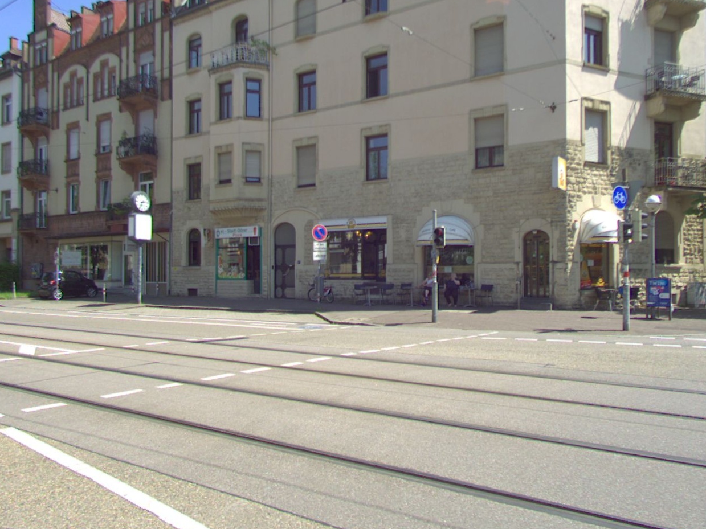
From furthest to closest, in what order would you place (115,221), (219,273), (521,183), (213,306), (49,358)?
1. (115,221)
2. (219,273)
3. (213,306)
4. (521,183)
5. (49,358)

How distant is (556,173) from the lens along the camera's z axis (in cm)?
1904

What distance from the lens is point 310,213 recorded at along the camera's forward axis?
1027 inches

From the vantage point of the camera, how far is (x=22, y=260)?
4033 cm

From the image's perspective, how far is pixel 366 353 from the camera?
1080cm

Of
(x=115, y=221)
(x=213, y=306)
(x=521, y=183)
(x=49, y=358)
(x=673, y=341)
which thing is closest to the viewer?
(x=49, y=358)

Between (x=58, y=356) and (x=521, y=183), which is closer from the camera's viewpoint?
(x=58, y=356)

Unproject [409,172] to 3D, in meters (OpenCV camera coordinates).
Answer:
(2.31, -3.66, 23.35)

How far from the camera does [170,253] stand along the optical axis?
103 feet

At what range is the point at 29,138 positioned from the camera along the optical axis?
39608 millimetres

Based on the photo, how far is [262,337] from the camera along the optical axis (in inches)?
567

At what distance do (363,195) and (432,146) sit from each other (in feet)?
12.0

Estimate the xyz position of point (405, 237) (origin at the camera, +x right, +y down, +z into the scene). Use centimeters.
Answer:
(216, -109, 2336)

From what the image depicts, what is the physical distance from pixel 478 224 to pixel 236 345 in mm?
12453

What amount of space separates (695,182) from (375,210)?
12.7 meters

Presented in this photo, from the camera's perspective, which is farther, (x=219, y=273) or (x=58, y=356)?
(x=219, y=273)

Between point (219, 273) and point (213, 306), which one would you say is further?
point (219, 273)

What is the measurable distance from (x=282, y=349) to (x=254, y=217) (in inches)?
665

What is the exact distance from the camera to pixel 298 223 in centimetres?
2652

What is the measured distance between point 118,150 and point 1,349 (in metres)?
25.4

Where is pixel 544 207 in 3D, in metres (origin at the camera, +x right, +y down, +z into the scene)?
(6.80, -1.97, 20.32)

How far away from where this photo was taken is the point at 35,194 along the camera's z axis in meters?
39.7

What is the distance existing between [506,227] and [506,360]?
1216cm
